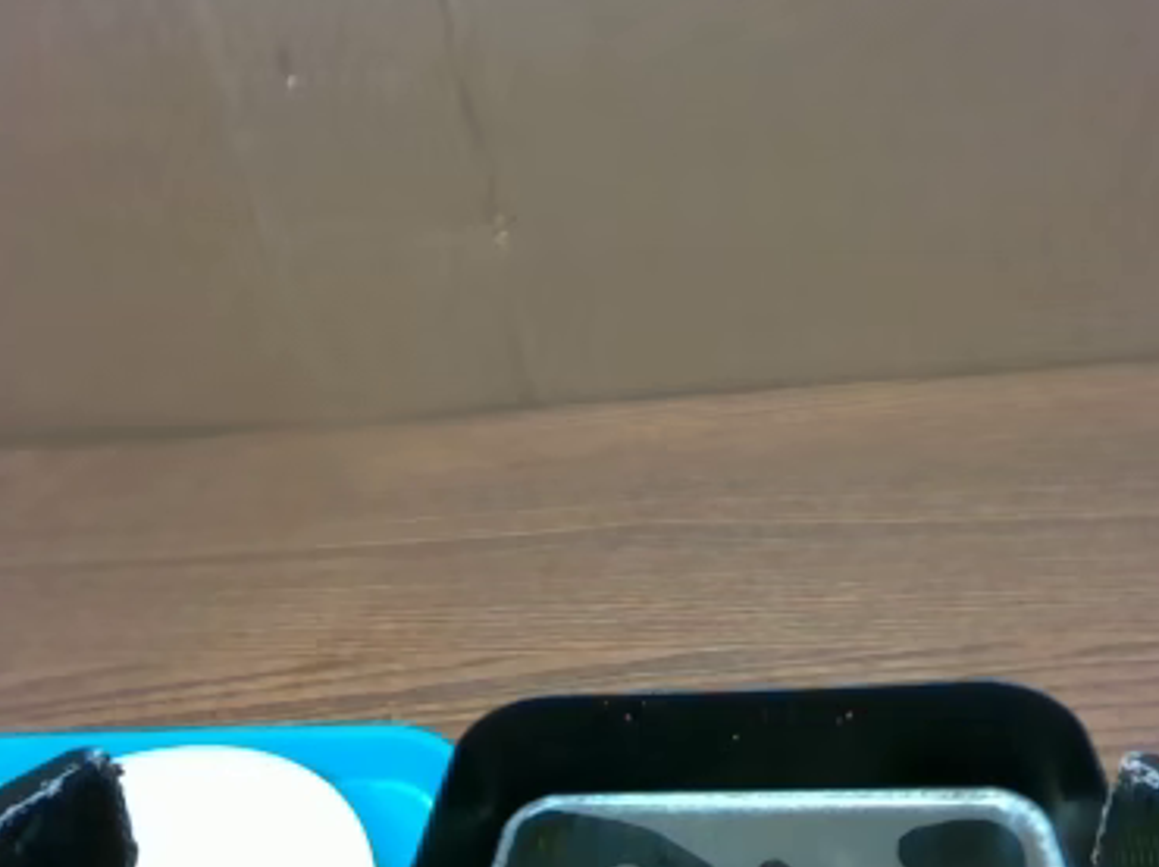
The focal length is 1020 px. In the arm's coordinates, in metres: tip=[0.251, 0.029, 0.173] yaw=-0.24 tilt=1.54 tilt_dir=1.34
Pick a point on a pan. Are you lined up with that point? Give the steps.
Pan: at (775, 727)
Going straight down, the gripper lands: below the image
Error right in the image ~ 0.028 m
Error up in the image ~ 0.179 m
Image right, in the arm's axes = (cos(yaw), sin(yaw)) = (cos(-0.24), sin(-0.24)) = (0.971, -0.238)
Image up, in the arm's axes = (-sin(yaw), cos(yaw)) = (0.238, 0.971)
Move = error right * image right + error up * image up = 0.028 * (0.971, -0.238) + 0.179 * (0.238, 0.971) = (0.070, 0.167) m
Target = tip + move = (0.251, 0.029) + (0.070, 0.167) = (0.321, 0.196) m
Length of the move = sqrt(0.070**2 + 0.167**2) = 0.181 m
Lined up (within 0.02 m)? 0.181 >= 0.02, so no
